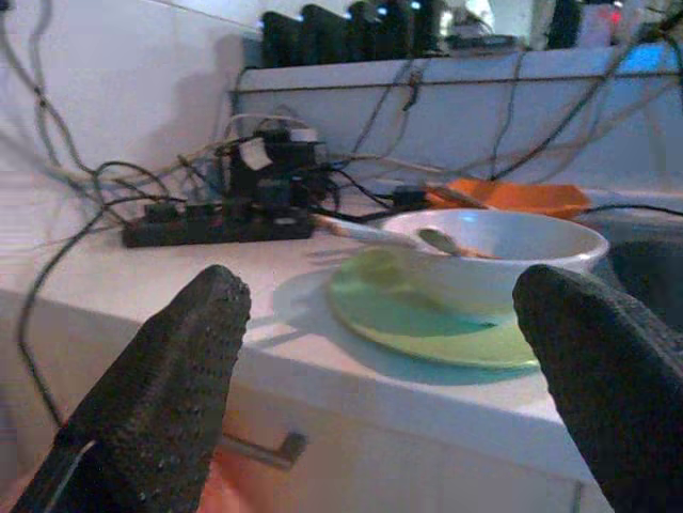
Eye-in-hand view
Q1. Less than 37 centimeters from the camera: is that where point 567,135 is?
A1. nope

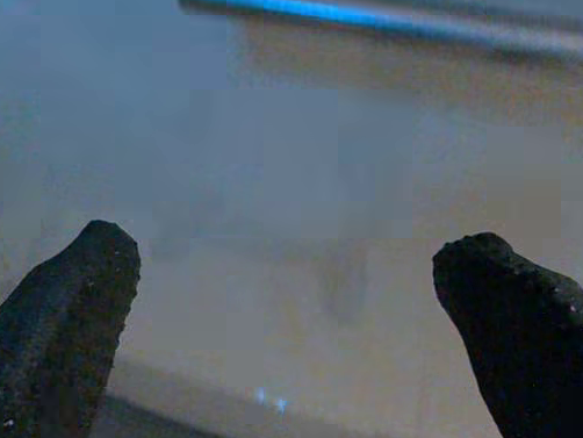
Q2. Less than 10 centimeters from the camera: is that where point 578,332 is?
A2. yep

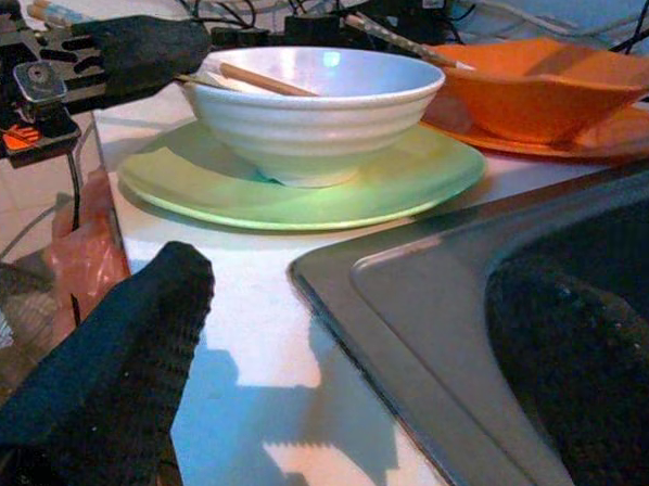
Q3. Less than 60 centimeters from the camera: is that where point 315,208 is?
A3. yep

